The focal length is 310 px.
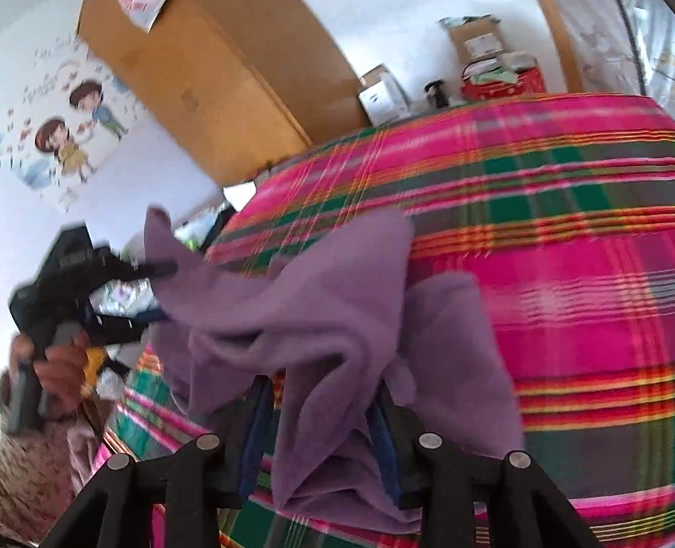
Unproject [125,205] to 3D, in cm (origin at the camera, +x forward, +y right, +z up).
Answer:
(128.7, -109.1, 39.0)

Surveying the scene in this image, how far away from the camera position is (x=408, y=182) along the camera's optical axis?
1.063 feet

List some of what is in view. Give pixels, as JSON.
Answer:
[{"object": "plaid cloth", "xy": [594, 262]}]

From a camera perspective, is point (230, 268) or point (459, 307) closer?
point (459, 307)

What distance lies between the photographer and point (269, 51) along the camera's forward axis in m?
0.917

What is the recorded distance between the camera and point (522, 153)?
260 millimetres

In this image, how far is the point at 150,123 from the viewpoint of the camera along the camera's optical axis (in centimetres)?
131.8

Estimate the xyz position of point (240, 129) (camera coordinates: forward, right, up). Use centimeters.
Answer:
(116.4, -40.5, 63.0)

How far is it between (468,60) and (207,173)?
1.454m

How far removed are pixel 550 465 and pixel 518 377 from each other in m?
0.054

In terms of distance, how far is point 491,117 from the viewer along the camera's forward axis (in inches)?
13.18

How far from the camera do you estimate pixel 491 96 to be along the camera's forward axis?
0.823 m

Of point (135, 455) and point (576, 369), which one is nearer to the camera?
point (576, 369)

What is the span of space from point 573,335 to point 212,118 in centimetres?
144.5

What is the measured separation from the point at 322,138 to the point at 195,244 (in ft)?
2.101

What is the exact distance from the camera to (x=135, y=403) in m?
0.331

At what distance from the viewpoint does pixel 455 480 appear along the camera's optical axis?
0.055m

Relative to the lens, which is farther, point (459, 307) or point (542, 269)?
point (542, 269)
